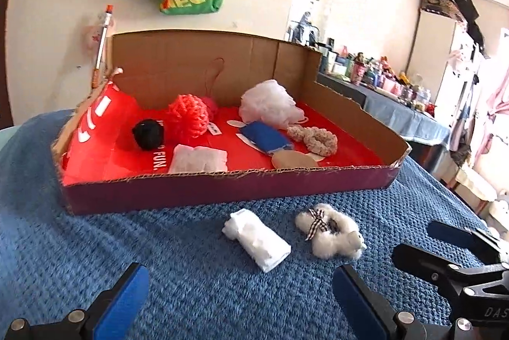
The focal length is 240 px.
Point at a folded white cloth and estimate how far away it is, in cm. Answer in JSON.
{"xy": [256, 240], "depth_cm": 16.3}
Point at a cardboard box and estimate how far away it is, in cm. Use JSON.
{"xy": [226, 185], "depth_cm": 18.4}
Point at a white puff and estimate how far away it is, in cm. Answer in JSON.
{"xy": [269, 103], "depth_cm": 32.1}
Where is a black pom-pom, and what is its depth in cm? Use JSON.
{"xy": [147, 133], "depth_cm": 23.2}
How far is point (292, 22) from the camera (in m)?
1.150
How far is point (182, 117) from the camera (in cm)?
24.2
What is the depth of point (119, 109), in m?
0.286
